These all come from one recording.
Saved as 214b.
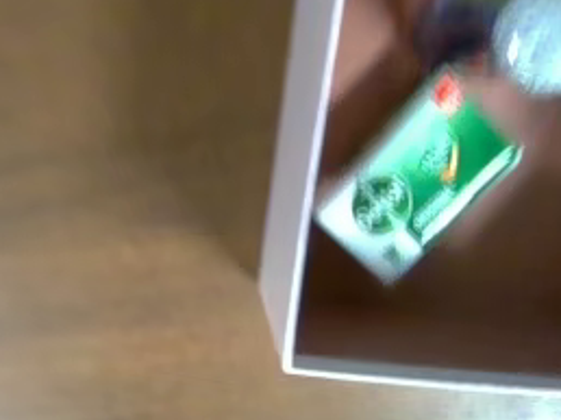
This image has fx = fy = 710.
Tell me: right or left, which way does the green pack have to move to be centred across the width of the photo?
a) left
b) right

a

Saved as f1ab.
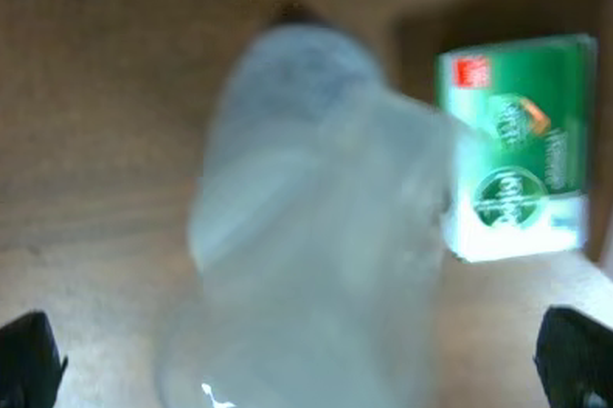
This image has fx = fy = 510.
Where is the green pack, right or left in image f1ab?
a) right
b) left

a

